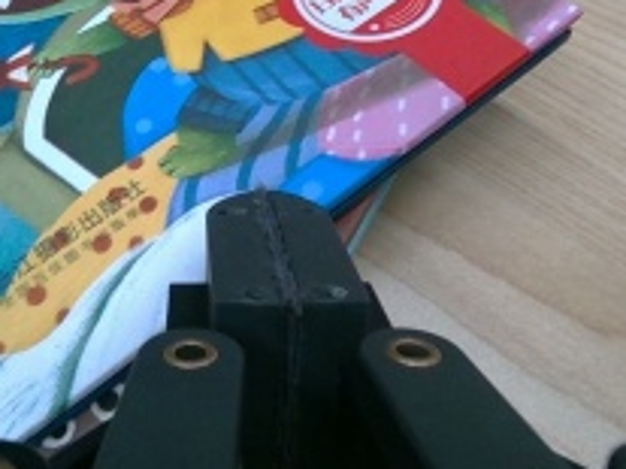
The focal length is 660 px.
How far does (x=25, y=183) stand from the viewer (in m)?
0.10

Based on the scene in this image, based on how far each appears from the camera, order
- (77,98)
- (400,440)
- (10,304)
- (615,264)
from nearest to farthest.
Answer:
(400,440)
(10,304)
(77,98)
(615,264)

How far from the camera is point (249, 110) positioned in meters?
0.12

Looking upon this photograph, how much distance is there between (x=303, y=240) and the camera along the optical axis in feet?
0.28

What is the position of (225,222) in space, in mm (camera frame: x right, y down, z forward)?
(-12, -2, 91)

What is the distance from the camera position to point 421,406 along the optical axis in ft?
0.21

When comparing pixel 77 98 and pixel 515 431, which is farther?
pixel 77 98

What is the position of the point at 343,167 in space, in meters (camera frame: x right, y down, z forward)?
(0.004, -0.011, 0.106)

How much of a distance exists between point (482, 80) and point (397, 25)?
0.02 m

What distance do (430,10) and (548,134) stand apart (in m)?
0.04

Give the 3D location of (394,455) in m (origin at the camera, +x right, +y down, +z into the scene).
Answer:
(0.007, 0.020, 0.063)

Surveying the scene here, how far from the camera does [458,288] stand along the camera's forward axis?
0.452ft

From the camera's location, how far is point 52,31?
0.13 meters

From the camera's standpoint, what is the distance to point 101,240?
97 millimetres

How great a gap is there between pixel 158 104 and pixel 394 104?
42 millimetres

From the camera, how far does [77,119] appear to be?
114 mm

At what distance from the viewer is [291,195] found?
0.10 metres

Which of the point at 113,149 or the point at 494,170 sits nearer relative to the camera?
the point at 113,149

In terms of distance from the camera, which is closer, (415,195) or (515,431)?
(515,431)

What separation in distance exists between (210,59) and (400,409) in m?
0.08

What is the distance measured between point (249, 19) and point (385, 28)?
27 mm

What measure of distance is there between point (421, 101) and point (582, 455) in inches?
2.64

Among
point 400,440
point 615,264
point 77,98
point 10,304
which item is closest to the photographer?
point 400,440
